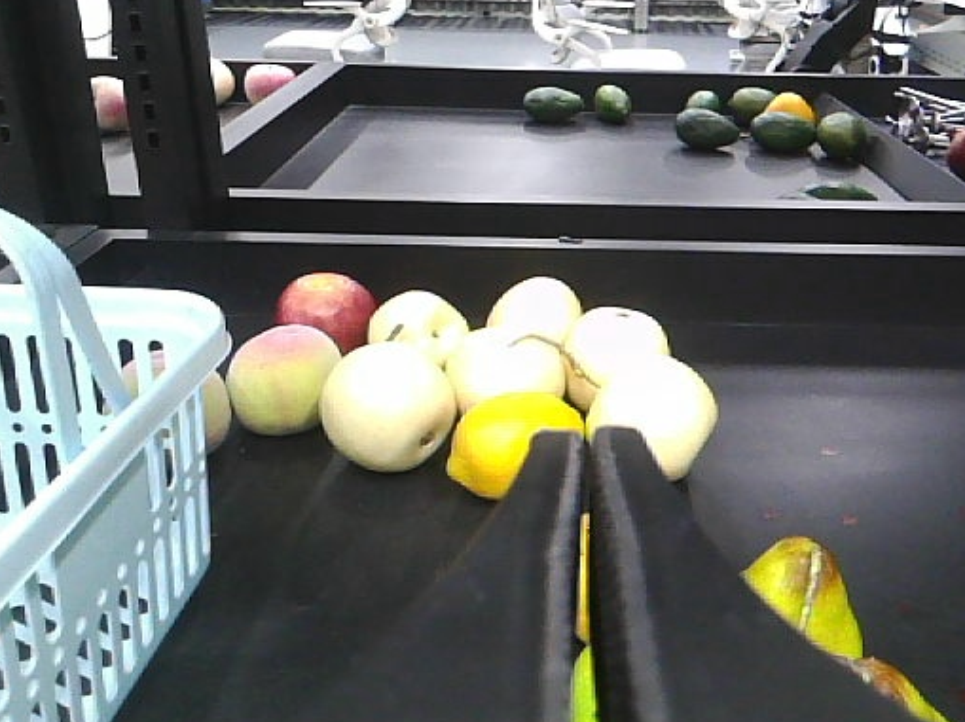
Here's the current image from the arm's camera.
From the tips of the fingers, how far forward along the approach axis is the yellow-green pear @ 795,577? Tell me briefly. About 0.23 meters, forward only.
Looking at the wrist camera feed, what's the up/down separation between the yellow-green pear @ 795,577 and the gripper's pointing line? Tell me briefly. Approximately 0.20 meters down.
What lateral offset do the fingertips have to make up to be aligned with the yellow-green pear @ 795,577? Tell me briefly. Should be 0.09 meters to the right.
